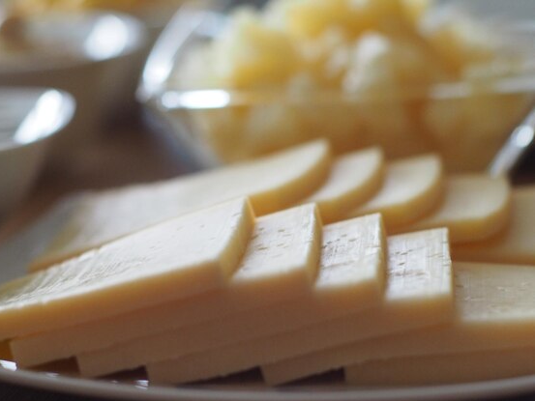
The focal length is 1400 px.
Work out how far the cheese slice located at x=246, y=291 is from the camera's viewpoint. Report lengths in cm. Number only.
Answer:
34.6
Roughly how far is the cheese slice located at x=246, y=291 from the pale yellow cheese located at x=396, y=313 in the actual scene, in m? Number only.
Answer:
0.037
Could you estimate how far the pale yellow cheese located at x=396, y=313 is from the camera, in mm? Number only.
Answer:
344
